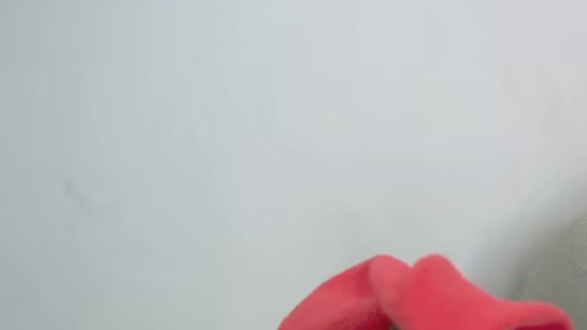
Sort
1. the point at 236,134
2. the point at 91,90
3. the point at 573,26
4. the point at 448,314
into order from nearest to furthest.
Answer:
1. the point at 448,314
2. the point at 91,90
3. the point at 236,134
4. the point at 573,26

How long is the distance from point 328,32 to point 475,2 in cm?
15.5

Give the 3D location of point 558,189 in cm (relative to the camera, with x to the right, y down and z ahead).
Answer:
(36.0, 2.6, 67.6)

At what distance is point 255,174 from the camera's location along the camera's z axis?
0.522 meters

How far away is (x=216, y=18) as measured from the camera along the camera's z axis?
460 mm

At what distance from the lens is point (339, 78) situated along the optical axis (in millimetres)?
512

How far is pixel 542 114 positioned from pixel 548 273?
19.5cm

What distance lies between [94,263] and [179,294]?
8.3 cm

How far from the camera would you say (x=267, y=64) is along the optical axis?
1.593 feet

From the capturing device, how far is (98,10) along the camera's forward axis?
0.435m

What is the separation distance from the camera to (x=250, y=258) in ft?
1.821

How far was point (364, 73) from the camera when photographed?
0.518m

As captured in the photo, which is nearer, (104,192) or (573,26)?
(104,192)

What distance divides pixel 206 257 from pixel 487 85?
1.128 ft

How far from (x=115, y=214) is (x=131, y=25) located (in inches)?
6.11

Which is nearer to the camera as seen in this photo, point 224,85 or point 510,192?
point 224,85

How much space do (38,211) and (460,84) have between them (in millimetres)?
403

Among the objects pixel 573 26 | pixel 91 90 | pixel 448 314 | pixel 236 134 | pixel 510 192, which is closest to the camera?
pixel 448 314

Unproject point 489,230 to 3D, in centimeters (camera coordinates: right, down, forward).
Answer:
(25.5, 8.1, 66.1)

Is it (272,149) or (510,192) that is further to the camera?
(510,192)

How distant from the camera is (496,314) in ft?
0.294

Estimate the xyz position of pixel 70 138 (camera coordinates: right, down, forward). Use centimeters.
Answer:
(-16.6, -1.7, 46.1)

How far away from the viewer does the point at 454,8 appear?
1.705 feet
